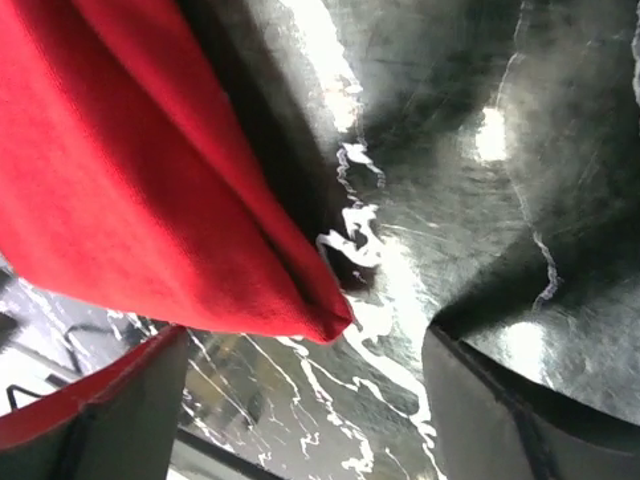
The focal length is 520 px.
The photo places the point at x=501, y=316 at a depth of 5.0 inches.
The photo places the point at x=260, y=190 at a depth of 5.1 inches.
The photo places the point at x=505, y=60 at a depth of 3.4 inches.
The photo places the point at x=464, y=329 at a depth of 5.5 inches.
